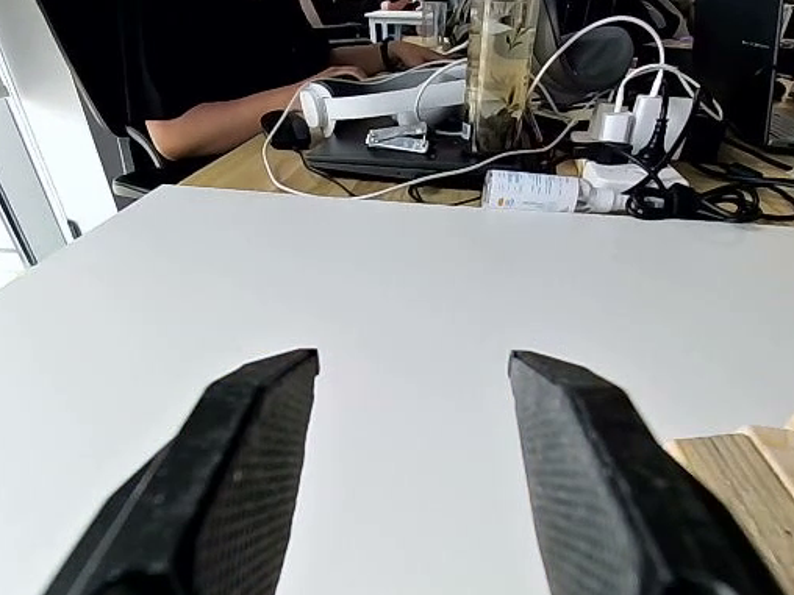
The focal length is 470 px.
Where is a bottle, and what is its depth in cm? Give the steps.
Position in the image: (505, 8)
Opposite edges: (469, 57), (530, 61)
Apparent size = √((530 − 469)² + (61 − 57)²) = 61 px
Physical size ≈ 6.2 cm
Distance = focal length × physical size ÷ apparent size = 470 × 6.2 ÷ 61 = 47.8 cm
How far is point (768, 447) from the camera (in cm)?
19.6
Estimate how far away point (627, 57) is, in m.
0.57
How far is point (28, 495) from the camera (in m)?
0.20
